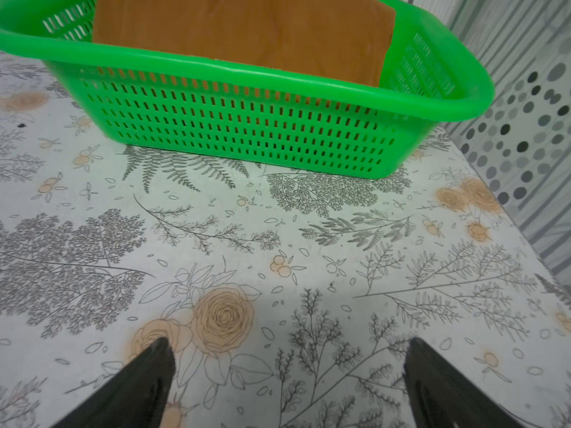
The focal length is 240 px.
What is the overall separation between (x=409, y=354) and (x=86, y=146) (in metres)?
0.306

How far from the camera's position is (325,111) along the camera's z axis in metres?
0.182

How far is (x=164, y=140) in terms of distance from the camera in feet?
0.735

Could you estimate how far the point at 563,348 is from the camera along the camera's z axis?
167 mm

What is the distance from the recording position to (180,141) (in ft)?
0.732

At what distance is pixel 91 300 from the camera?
0.514 ft

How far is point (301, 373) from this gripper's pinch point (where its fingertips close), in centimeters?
6.2

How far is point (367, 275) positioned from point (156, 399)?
14.9cm

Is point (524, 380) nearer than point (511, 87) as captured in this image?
Yes

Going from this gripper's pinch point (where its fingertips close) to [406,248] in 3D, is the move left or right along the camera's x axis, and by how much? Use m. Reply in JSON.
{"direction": "right", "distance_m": 0.101}

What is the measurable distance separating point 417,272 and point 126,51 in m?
0.247

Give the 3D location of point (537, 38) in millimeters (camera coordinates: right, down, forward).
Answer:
(297, -193, 278)

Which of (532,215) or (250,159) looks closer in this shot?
(250,159)

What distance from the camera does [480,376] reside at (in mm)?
152

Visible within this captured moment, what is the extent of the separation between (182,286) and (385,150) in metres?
0.192

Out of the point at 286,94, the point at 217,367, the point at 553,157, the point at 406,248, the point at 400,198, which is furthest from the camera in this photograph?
the point at 553,157

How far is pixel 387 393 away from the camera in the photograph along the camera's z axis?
0.142 meters

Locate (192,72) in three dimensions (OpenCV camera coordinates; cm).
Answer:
(-5.8, -8.3, 15.1)

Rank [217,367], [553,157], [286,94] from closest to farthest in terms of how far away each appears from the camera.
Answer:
[217,367] < [286,94] < [553,157]

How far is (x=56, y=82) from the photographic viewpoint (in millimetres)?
298

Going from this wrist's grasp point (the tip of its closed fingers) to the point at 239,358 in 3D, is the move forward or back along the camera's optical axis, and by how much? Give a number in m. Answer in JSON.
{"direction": "forward", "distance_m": 0.050}

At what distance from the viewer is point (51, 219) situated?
18.8cm

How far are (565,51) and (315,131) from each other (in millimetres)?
298

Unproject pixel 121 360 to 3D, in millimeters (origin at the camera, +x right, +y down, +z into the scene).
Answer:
(-95, 79, 140)

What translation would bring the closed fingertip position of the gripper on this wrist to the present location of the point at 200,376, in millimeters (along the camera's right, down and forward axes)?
(-50, 36, 43)

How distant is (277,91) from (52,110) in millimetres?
276
